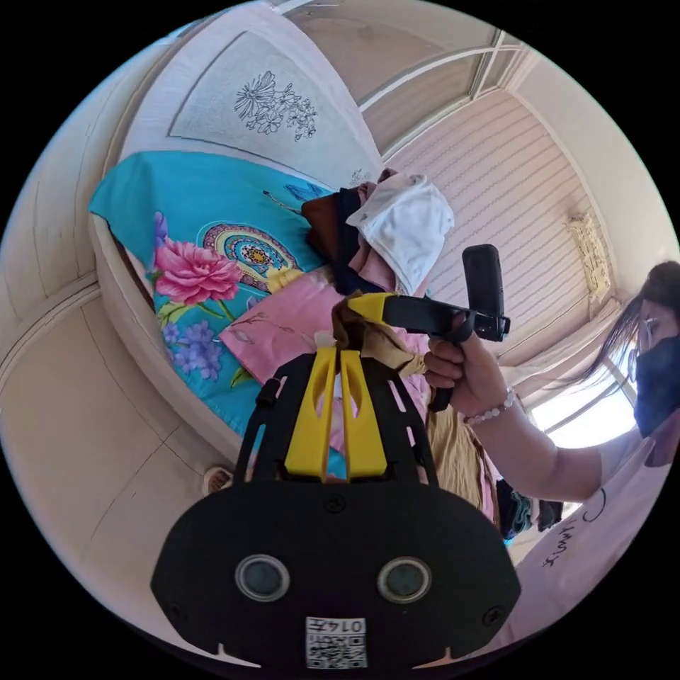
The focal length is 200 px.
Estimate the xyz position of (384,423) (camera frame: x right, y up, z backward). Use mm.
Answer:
(17, -31, -76)

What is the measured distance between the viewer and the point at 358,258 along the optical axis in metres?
0.494

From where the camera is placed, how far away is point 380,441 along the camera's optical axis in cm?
6.9

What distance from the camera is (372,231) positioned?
44.9cm

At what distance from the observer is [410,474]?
0.058 m

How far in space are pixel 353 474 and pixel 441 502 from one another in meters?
0.030

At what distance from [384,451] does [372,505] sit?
2.3 cm

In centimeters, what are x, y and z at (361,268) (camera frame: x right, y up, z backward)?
(4.9, 20.9, -49.9)

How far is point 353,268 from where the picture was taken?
503 mm

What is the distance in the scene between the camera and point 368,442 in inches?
2.72

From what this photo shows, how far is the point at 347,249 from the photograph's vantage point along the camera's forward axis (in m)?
0.506

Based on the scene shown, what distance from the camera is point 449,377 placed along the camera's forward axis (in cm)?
19.8

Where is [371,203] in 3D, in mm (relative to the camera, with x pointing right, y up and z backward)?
(78, 390, -456)

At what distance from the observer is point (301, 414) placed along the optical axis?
0.079m

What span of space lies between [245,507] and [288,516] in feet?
0.043

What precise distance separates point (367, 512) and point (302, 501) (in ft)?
0.060

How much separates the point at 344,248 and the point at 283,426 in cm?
53.0

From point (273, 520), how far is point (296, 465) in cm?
2.2
